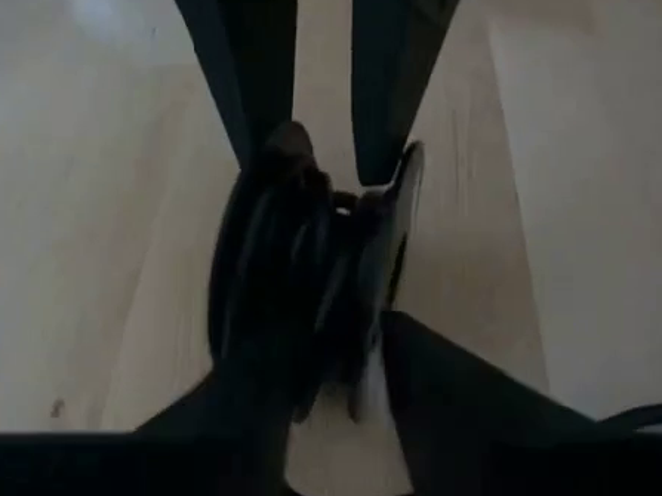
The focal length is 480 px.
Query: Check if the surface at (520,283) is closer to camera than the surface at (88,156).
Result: yes
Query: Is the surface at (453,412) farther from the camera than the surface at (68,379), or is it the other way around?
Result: surface at (68,379)
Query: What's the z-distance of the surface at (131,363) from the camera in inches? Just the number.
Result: 6.1
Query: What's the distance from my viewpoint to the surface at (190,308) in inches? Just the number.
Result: 6.3
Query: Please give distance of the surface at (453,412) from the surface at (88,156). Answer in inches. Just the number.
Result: 7.4
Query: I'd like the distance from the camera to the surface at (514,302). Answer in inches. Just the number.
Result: 5.9
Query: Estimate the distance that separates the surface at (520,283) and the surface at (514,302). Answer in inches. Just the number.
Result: 0.3
